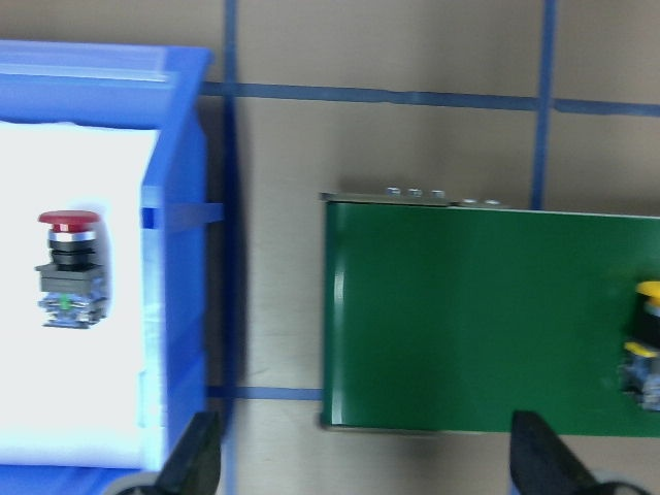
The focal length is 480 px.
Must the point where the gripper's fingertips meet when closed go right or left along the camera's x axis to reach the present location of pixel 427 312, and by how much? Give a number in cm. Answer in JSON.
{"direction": "right", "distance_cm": 5.2}

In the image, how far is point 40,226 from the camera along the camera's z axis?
357 mm

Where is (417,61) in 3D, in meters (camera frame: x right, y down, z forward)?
(0.064, -0.143, 0.367)

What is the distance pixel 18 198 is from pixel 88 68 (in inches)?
4.53

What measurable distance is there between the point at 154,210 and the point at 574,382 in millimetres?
301

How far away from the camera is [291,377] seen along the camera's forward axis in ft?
1.30

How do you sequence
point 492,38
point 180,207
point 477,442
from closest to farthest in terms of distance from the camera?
1. point 180,207
2. point 492,38
3. point 477,442

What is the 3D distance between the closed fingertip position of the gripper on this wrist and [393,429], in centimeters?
19.5

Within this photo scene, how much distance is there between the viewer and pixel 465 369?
1.089 feet

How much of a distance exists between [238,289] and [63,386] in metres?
0.15

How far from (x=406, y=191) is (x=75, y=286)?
259 millimetres

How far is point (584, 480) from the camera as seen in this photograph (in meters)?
0.11

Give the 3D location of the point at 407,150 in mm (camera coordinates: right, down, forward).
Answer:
(58, -76, 375)

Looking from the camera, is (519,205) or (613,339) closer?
(613,339)

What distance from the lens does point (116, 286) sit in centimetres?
36.5

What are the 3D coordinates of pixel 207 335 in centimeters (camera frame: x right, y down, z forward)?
(-10.4, 7.3, 39.2)

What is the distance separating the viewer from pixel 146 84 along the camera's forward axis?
12.75 inches

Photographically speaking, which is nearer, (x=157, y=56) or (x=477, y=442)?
(x=157, y=56)

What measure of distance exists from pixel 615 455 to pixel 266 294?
328mm

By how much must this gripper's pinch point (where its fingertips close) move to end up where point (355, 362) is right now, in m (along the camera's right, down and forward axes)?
(0.003, 0.022, 0.173)

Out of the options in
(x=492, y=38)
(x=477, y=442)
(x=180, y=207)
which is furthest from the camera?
(x=477, y=442)

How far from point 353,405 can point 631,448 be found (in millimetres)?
258

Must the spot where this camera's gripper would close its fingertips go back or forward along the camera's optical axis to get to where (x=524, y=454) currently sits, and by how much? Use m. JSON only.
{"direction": "back", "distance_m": 0.026}

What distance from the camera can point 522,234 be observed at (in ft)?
1.03

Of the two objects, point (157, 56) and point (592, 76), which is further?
point (592, 76)

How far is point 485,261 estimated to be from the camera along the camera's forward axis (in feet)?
1.05

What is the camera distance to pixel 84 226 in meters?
0.35
